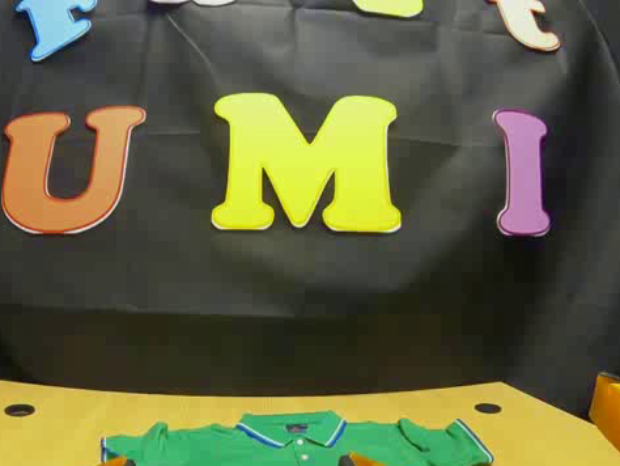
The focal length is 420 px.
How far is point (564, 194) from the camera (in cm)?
67.4
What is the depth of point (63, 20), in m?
0.740
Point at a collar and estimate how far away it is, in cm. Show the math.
Location: (267, 428)
Opposite edges: (237, 429), (343, 429)
Apparent span = 343 − 237 = 106 px
Physical span ≈ 15.7 cm
Depth = focal length × physical span / apparent span = 420 × 15.7 / 106 = 62.2 cm
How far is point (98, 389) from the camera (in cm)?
74.7
